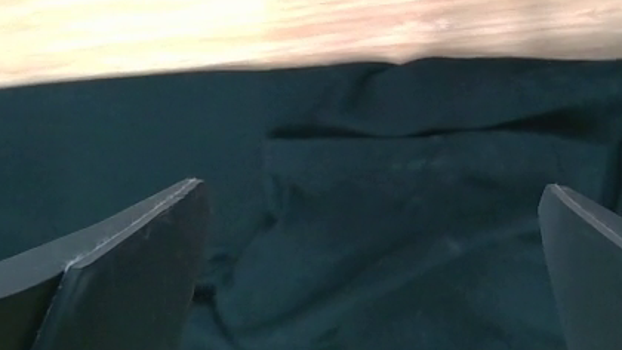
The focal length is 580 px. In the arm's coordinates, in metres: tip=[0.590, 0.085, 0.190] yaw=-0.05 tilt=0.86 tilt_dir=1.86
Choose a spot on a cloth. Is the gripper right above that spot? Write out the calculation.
Cloth: at (373, 334)
Spot straight below the gripper: (479, 138)
Gap right in the image ≈ -0.063 m
Gap up in the image ≈ -0.119 m
Image right, in the arm's axes = (cos(yaw), sin(yaw)) = (cos(-0.05), sin(-0.05)) = (0.999, -0.050)
Image up, in the arm's axes = (-sin(yaw), cos(yaw)) = (0.050, 0.999)
Move = gap right · image right + gap up · image up = -0.063 · (0.999, -0.050) + (-0.119) · (0.050, 0.999) = (-0.069, -0.116) m
New position = tip + move = (0.590, 0.085) + (-0.069, -0.116) = (0.521, -0.031) m
Distance to move = √((-0.069)² + (-0.116)²) = 0.135 m
Lined up (within 0.02 m)? 0.135 ≥ 0.02, so no
